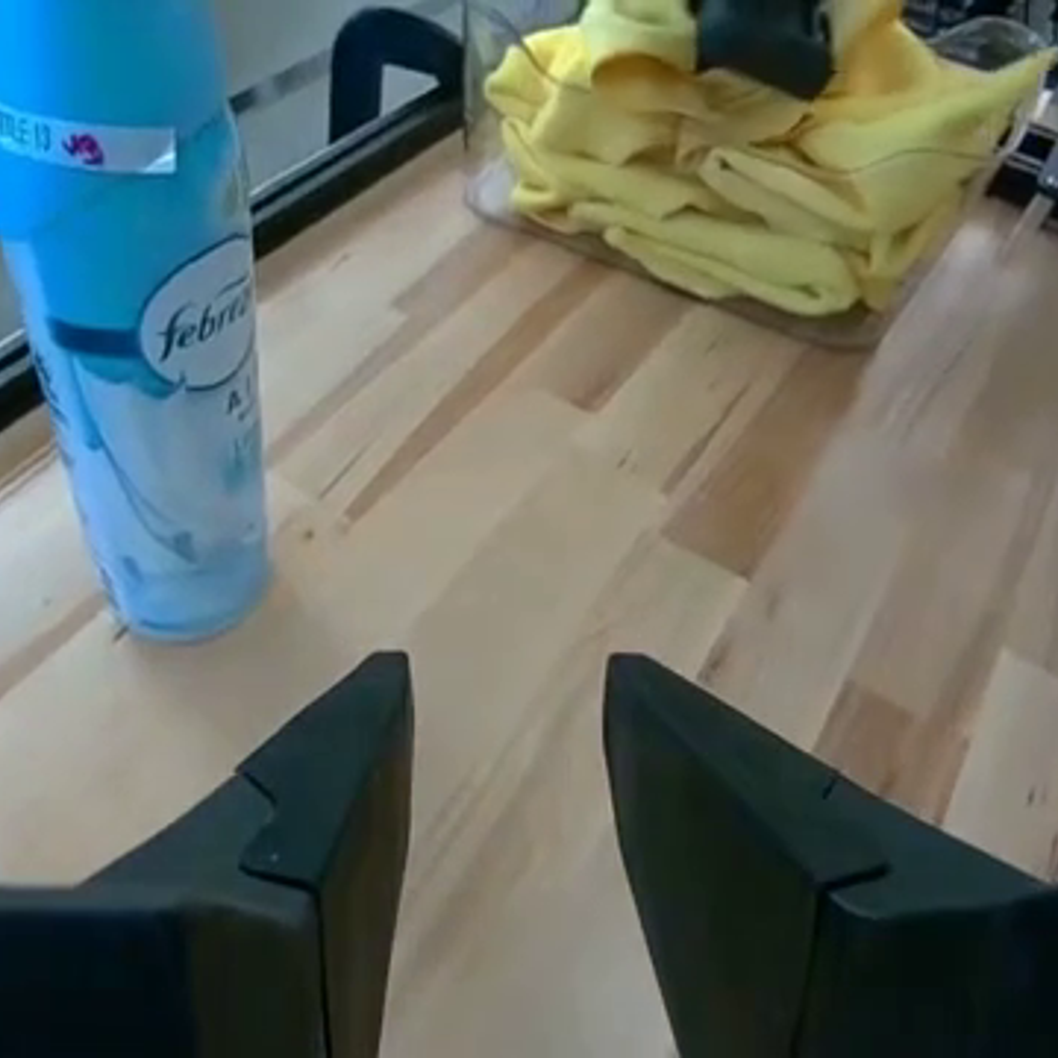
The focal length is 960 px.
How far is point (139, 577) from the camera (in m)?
0.293
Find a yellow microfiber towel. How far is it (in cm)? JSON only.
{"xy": [774, 195], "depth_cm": 42.5}
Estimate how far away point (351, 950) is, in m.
0.070
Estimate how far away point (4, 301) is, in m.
1.789
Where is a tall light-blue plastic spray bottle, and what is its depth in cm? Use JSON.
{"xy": [110, 157], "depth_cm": 19.2}
